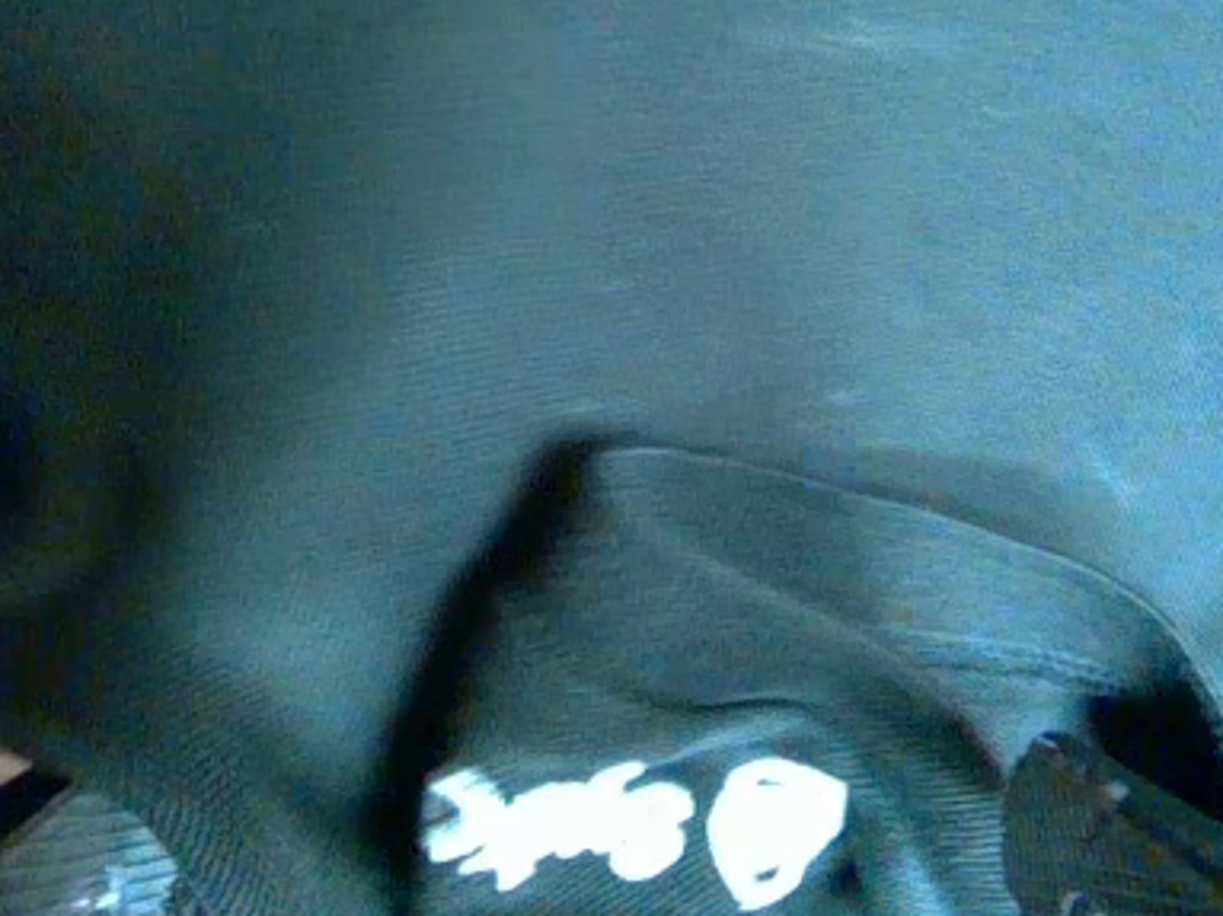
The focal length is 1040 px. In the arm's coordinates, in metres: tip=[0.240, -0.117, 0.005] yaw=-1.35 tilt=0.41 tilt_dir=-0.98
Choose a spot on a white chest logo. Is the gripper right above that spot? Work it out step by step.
White chest logo: at (780, 805)
Spot straight below the gripper: (571, 736)
Gap right in the picture ≈ 0.024 m
Gap up in the picture ≈ -0.015 m
Picture right, in the arm's axes = (cos(yaw), sin(yaw)) = (cos(-1.35), sin(-1.35)) = (0.219, -0.976)
Picture up, in the arm's axes = (-sin(yaw), cos(yaw)) = (0.976, 0.219)
Move = gap right · picture right + gap up · picture up = 0.024 · (0.219, -0.976) + (-0.015) · (0.976, 0.219) = (-0.009, -0.027) m
Goal = tip + move = (0.240, -0.117) + (-0.009, -0.027) = (0.231, -0.144) m
Distance to move = √((-0.009)² + (-0.027)²) = 0.028 m
Lined up (within 0.02 m)? 0.028 ≥ 0.02, so no
